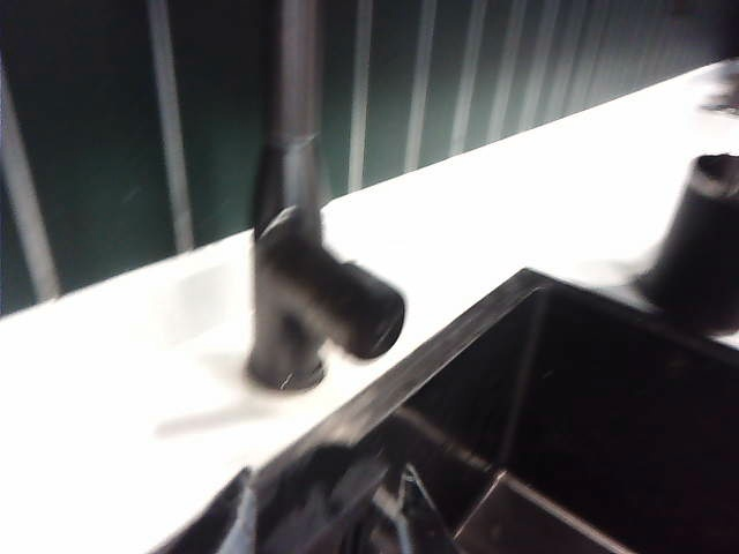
Question: Say whether the arm needs to shift left or right to align with the blurred faucet @ <304, 277>.
Answer: left

Question: Range to the blurred faucet @ <304, 277>? A rough figure will do.
Answer: around 26cm

